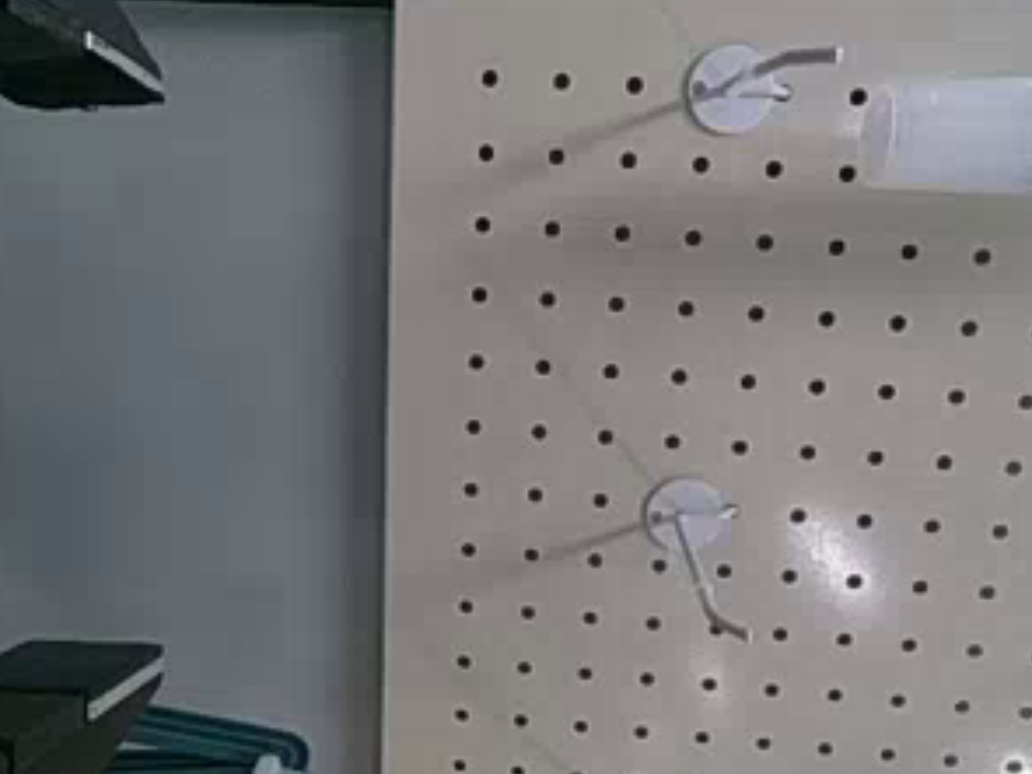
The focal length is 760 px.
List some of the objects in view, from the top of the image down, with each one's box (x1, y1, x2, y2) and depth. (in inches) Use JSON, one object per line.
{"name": "white metal hook", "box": [686, 46, 843, 133], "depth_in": 11.5}
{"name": "white metal hook", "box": [644, 480, 752, 644], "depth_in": 13.0}

